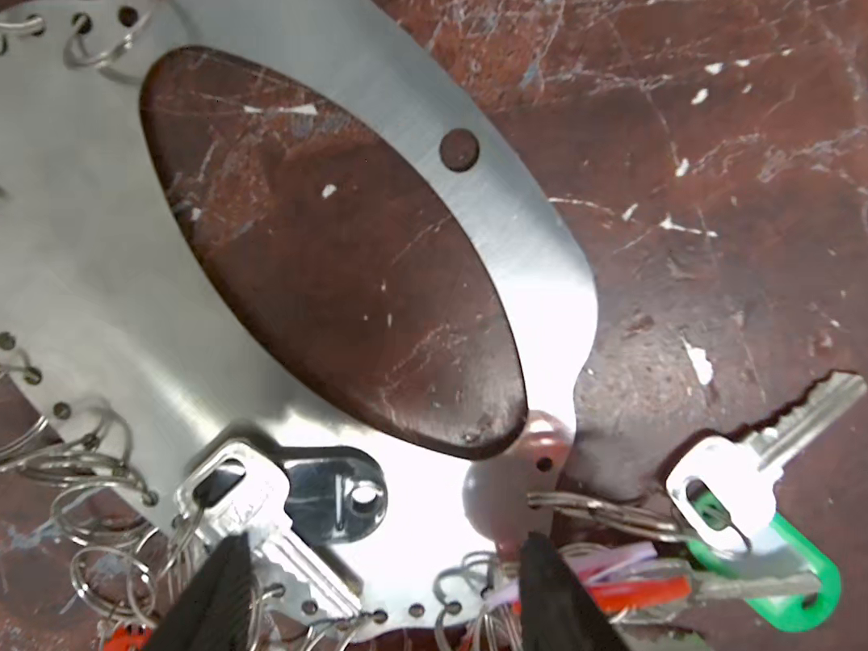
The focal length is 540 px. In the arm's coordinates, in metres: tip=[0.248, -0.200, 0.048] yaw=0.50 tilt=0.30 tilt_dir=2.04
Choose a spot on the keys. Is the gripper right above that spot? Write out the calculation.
Keys: pixel (739, 478)
Where the gripper would land: (375, 453)
Gap right in the image ≈ 0.090 m
Gap up in the image ≈ -0.007 m
Image right, in the arm's axes = (cos(yaw), sin(yaw)) = (cos(0.50), sin(0.50)) = (0.878, 0.479)
Image up, in the arm's axes = (-sin(yaw), cos(yaw)) = (-0.479, 0.878)
Move = gap right × image right + gap up × image up = 0.090 × (0.878, 0.479) + (-0.007) × (-0.479, 0.878) = (0.082, 0.037) m
Goal = tip + move = (0.248, -0.200) + (0.082, 0.037) = (0.330, -0.163) m
Distance to move = √(0.082² + 0.037²) = 0.090 m
Lined up (within 0.02 m)? 0.090 ≥ 0.02, so no
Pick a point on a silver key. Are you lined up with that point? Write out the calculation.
Silver key: pixel (257, 506)
Where the gripper would land: (375, 453)
Gap right in the image ≈ -0.029 m
Gap up in the image ≈ -0.011 m
Image right, in the arm's axes = (cos(yaw), sin(yaw)) = (cos(0.50), sin(0.50)) = (0.878, 0.479)
Image up, in the arm's axes = (-sin(yaw), cos(yaw)) = (-0.479, 0.878)
Move = gap right × image right + gap up × image up = -0.029 × (0.878, 0.479) + (-0.011) × (-0.479, 0.878) = (-0.020, -0.024) m
Goal = tip + move = (0.248, -0.200) + (-0.020, -0.024) = (0.228, -0.224) m
Distance to move = √((-0.020)² + (-0.024)²) = 0.031 m
Lined up (within 0.02 m)? 0.031 ≥ 0.02, so no
